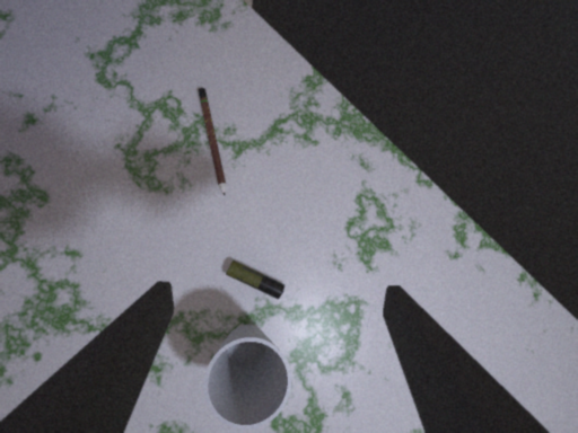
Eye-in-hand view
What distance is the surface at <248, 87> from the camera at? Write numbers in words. sixteen inches
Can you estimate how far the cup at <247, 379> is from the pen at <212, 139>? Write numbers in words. ten inches
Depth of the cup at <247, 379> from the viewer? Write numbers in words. thirteen inches
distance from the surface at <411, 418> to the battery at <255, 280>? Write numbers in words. ten inches
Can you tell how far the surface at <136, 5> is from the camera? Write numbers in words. sixteen inches
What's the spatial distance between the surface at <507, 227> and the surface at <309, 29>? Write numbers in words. twenty-seven inches
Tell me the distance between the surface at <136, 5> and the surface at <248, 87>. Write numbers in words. seven inches
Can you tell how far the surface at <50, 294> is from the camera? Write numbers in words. fourteen inches
